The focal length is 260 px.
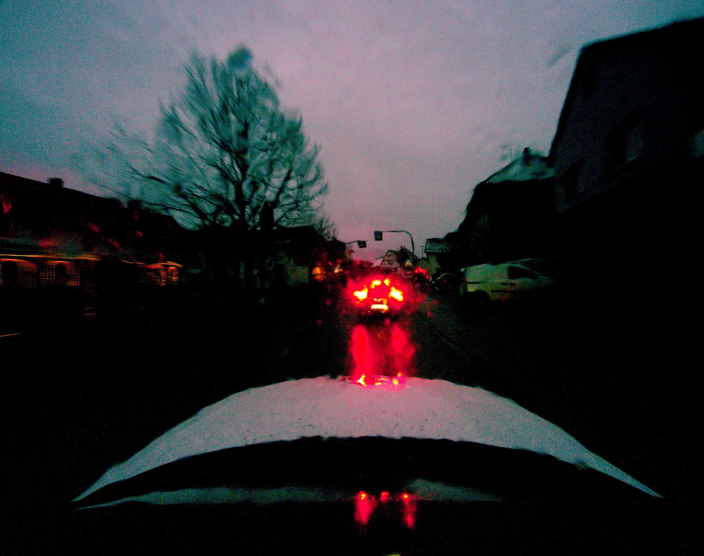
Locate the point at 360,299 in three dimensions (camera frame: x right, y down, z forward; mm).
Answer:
(122, 804, 9541)

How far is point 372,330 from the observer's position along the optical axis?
9.34m

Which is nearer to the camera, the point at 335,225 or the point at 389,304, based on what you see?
the point at 389,304

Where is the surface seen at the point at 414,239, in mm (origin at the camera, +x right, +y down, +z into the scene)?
(5834, -3687, 26799)

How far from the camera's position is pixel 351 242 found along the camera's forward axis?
35589mm

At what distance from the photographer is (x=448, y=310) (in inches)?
417

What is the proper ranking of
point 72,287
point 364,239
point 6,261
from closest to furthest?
point 6,261 < point 72,287 < point 364,239

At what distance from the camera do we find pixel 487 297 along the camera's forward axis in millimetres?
11232

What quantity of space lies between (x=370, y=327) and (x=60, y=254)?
372 inches

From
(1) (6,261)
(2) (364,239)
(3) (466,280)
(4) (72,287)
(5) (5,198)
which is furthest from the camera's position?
(2) (364,239)

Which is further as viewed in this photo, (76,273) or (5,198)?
(5,198)

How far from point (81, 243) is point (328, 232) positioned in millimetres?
20312

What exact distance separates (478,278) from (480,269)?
390 mm

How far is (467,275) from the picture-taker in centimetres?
1129

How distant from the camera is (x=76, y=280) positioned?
7.41m

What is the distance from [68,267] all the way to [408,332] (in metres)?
9.51

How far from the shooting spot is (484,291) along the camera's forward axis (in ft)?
36.6

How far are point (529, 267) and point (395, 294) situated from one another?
589cm

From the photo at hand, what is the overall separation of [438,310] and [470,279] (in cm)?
200

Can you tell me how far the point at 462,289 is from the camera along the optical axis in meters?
11.6

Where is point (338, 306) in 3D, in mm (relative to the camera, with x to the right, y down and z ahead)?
(-2639, 4111, 36761)

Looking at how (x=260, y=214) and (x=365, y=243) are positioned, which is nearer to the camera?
(x=260, y=214)

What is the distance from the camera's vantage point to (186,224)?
11.0 meters
